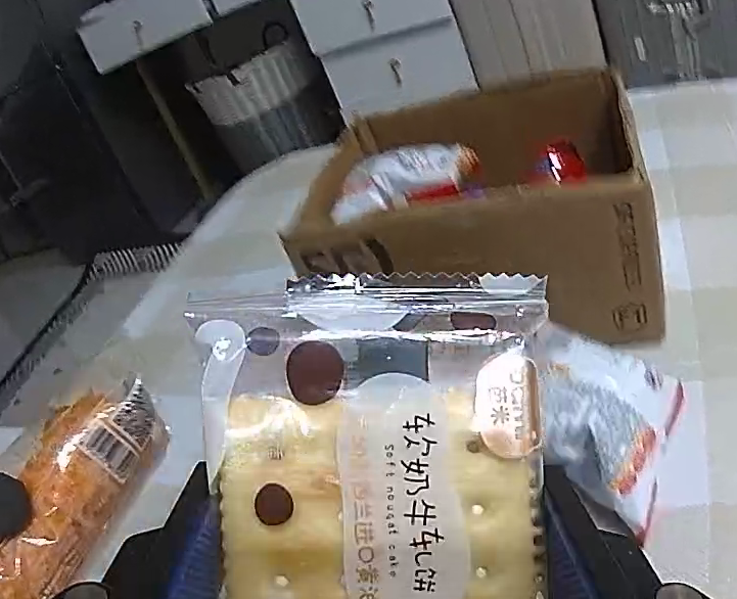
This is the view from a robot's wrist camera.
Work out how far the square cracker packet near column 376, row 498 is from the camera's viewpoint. 10.5cm
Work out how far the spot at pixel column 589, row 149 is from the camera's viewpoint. 42.1cm
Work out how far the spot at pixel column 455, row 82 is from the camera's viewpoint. 147.6cm
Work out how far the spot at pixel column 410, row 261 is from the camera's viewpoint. 33.7cm
